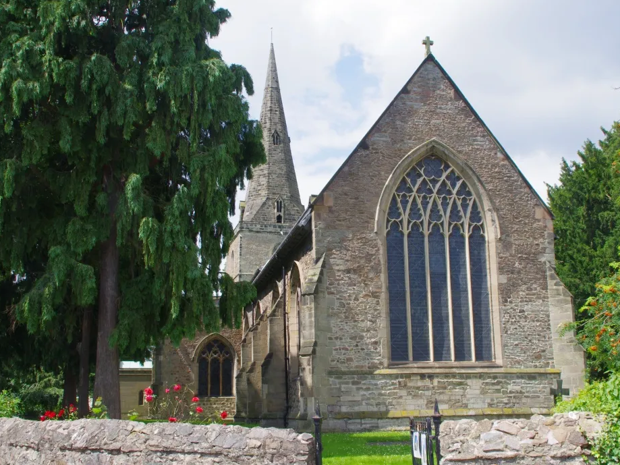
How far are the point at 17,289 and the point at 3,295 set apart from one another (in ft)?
1.29

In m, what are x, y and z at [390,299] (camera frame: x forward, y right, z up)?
(18.71, 2.25, -1.89)

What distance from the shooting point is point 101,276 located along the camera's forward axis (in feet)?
47.6

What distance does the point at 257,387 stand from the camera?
25.0m

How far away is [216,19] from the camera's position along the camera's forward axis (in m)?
15.4

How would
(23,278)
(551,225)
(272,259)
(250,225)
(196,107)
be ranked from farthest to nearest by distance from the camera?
(250,225) > (272,259) > (551,225) > (23,278) > (196,107)

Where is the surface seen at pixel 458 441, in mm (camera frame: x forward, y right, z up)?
(8091, 1804, -2534)

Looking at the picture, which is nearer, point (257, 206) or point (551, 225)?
point (551, 225)

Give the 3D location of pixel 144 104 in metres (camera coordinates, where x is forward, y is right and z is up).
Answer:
(14.66, -3.62, 2.81)

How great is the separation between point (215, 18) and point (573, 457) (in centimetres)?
1190

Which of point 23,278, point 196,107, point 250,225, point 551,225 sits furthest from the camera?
point 250,225

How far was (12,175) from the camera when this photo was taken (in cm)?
1316

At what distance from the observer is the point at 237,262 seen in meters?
40.2

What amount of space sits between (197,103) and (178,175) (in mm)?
2106

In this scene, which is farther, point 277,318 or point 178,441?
point 277,318

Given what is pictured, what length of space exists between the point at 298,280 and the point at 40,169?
9.33 metres

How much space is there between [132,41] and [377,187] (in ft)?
26.2

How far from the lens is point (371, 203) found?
19.0 metres

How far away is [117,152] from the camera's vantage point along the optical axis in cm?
1484

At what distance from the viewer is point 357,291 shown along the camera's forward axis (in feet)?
60.1

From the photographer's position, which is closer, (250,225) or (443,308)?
(443,308)

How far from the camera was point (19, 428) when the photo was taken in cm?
998

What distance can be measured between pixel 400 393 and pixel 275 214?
2304 centimetres
